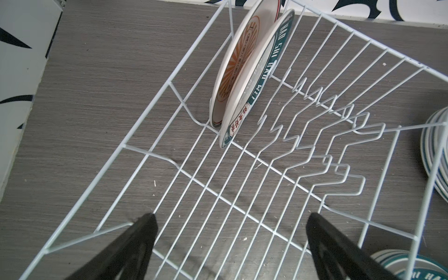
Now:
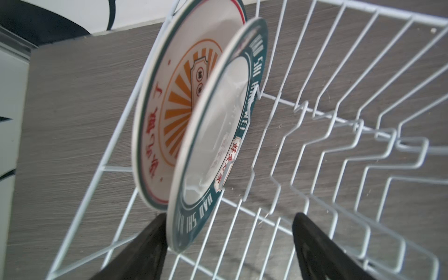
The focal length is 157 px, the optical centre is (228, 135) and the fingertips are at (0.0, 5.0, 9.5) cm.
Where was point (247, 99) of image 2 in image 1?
[262, 75]
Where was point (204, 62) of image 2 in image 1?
[251, 31]
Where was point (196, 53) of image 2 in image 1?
[252, 22]
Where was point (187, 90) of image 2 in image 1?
[239, 45]
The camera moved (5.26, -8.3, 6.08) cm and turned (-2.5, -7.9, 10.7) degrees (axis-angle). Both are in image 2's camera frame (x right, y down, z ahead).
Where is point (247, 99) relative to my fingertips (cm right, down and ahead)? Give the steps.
Same point in image 1: (262, 75)
Lens distortion: small, but non-square pixels can throw off triangulation
Depth ≈ 18.5 cm
Right of the camera ≈ 2.3 cm
Down from the camera ≈ -3.9 cm
From the fingertips = (right, down, depth) − fingertips = (2.3, -3.9, 18.5) − (0.0, 5.0, 9.5) = (2.3, -8.9, 9.0) cm
Would the fingertips close on that exact spot? no
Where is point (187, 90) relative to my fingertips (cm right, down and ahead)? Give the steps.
Same point in image 1: (239, 45)
Lens distortion: small, but non-square pixels can throw off triangulation
Depth ≈ 10.2 cm
Right of the camera ≈ -2.7 cm
Down from the camera ≈ -2.7 cm
From the fingertips = (right, down, depth) − fingertips = (-2.7, -2.7, 10.2) − (0.0, 5.0, 9.5) = (-2.7, -7.7, 0.7) cm
Would the fingertips close on that exact spot? no
